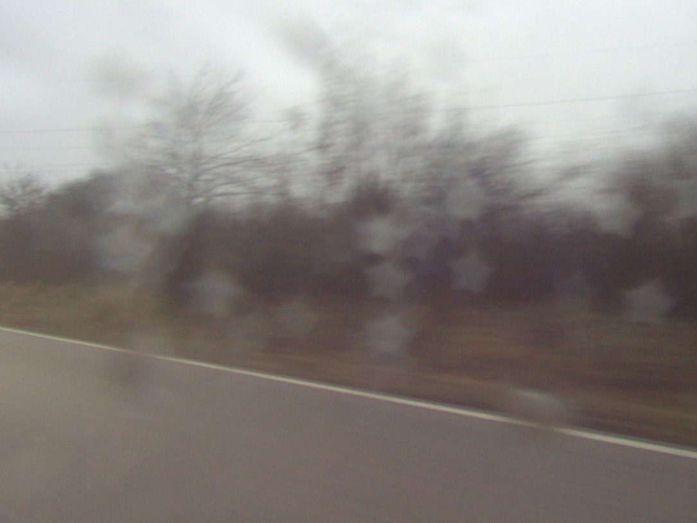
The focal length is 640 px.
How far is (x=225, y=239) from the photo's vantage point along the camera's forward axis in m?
17.8

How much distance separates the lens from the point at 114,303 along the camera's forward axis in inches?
846

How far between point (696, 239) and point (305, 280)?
8.71m

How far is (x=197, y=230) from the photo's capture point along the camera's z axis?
2093 cm

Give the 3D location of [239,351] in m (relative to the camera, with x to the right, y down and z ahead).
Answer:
(-2.14, 1.77, 13.33)

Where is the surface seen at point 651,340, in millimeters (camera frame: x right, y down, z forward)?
(4133, 1058, 8352)

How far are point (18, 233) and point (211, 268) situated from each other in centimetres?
1937

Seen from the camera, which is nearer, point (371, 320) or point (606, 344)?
point (606, 344)

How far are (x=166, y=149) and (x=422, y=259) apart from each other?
1431 cm

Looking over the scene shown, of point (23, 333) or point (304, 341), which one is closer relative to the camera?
point (304, 341)

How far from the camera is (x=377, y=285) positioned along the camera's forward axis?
13.5m

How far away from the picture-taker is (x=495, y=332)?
1023 cm

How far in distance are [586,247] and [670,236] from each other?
6.97 ft

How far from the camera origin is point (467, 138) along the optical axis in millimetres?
16202

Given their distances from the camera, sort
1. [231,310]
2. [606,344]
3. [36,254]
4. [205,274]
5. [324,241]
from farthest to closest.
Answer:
[36,254], [205,274], [231,310], [324,241], [606,344]

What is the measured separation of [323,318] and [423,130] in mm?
4674

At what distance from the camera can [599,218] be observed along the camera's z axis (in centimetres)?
1197

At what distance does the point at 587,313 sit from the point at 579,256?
5.47ft

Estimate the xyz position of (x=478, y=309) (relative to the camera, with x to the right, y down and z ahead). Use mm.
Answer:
(2311, 827, 11157)

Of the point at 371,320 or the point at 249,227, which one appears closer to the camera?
the point at 371,320

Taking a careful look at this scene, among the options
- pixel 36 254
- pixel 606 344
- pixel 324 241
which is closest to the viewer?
pixel 606 344

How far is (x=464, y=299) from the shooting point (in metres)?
11.7

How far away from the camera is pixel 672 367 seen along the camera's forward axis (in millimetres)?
7750
